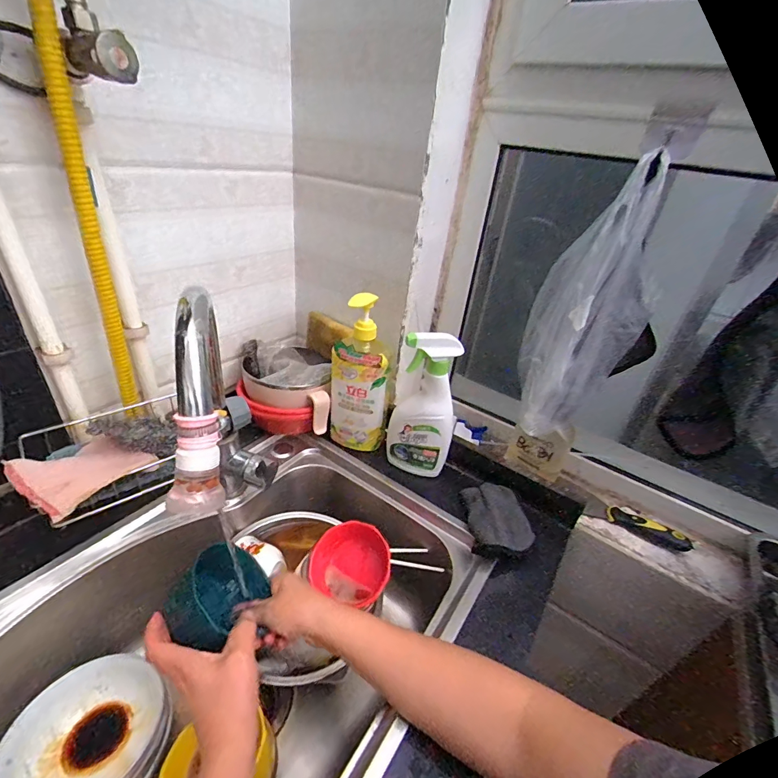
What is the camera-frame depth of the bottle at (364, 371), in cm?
63.1
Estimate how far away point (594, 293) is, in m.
0.473
